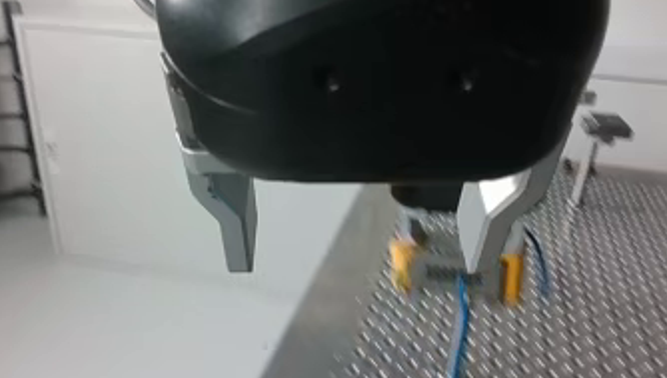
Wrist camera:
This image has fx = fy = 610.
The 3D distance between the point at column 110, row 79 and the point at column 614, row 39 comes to 122cm.
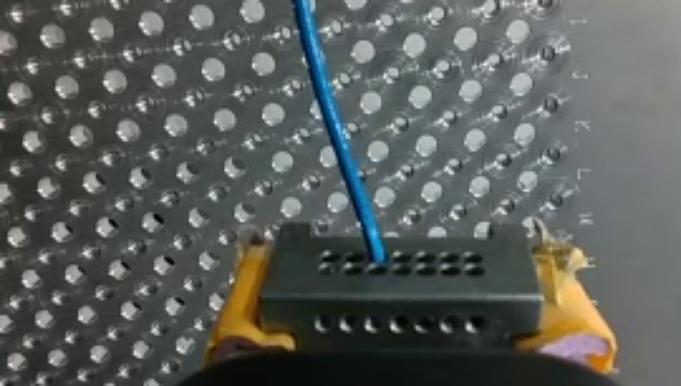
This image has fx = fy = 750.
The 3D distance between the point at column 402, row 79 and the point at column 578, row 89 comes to 7cm.
